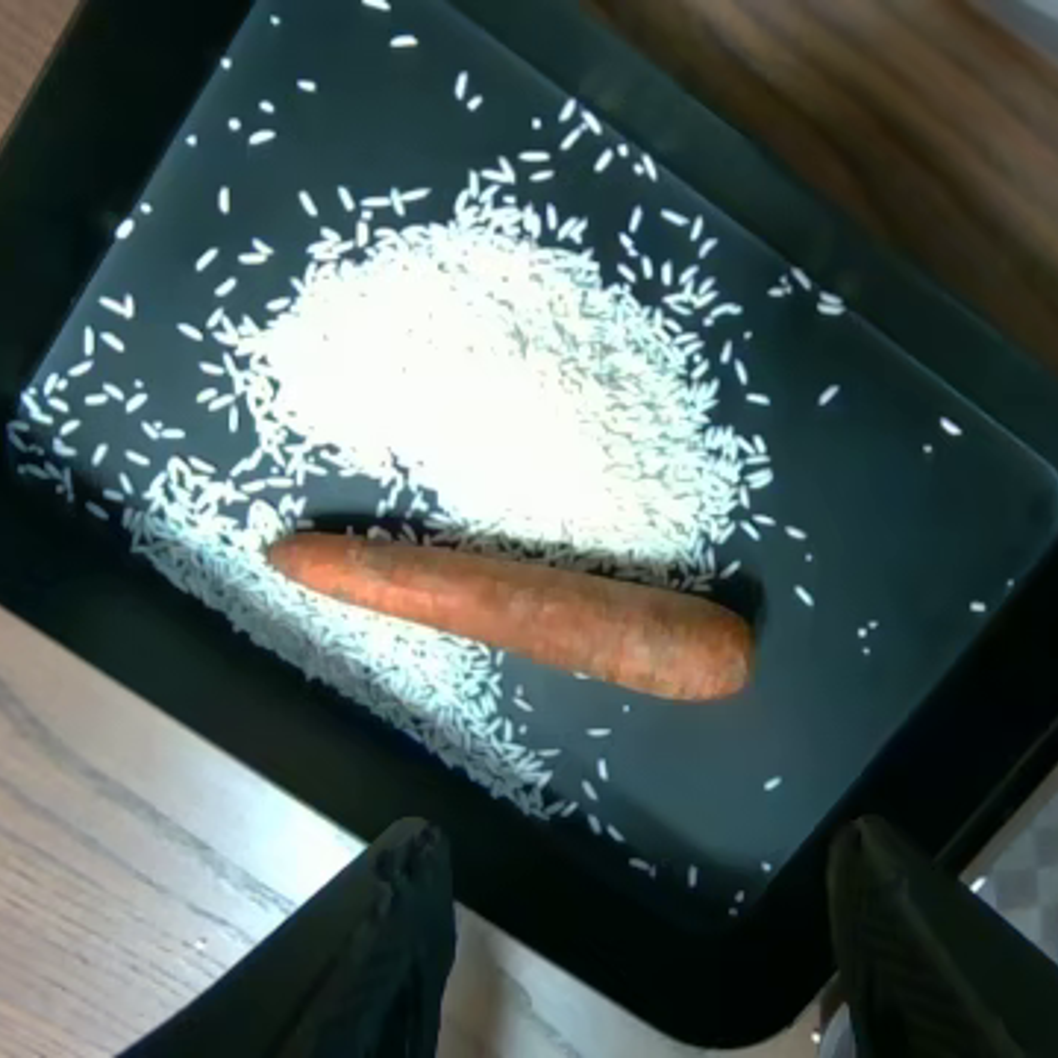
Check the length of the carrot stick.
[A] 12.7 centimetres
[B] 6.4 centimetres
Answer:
[A] 12.7 centimetres
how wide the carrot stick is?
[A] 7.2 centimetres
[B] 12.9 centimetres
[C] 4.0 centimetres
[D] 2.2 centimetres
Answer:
[D] 2.2 centimetres
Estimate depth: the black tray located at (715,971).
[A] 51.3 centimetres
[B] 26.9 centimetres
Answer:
[B] 26.9 centimetres
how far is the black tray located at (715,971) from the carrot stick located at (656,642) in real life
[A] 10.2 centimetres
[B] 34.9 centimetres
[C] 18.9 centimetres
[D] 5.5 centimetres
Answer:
[A] 10.2 centimetres
